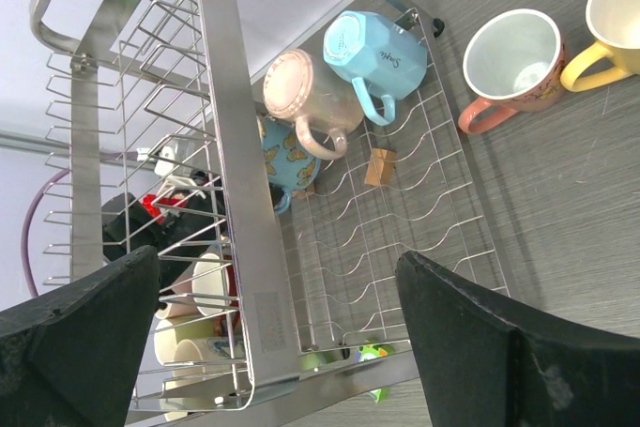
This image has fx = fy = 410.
**Question:** Where the blue mug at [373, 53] is the reference, is the cup right or left of it in the photo?
**Answer:** right

**Question:** Does pushing the gripper 50 centimetres ahead make its fingertips undershoot the cup? (Y/N)
**Answer:** N

